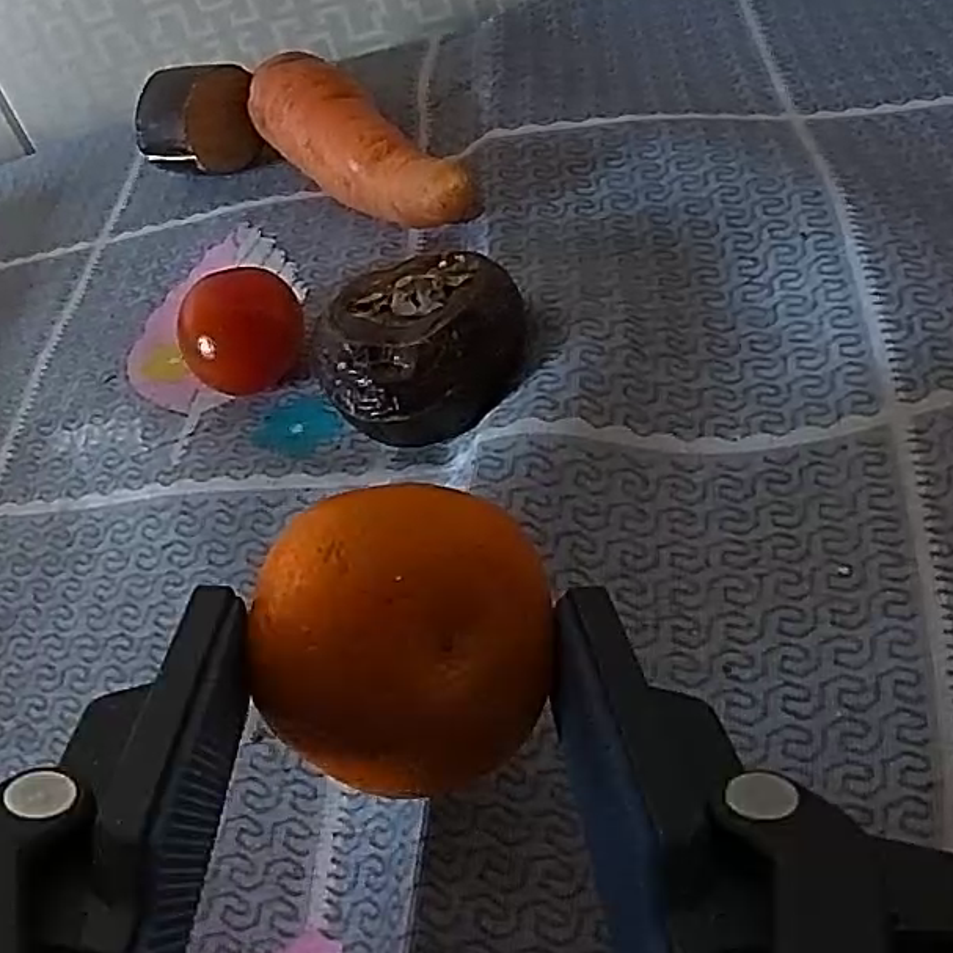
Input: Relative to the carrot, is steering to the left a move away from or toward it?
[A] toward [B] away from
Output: A
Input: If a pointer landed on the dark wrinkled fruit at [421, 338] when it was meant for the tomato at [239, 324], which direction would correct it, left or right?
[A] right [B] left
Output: B
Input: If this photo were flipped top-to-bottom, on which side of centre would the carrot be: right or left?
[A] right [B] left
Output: B
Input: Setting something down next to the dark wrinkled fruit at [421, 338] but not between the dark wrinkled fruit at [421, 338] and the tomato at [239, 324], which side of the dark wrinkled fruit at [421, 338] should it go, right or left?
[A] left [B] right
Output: B
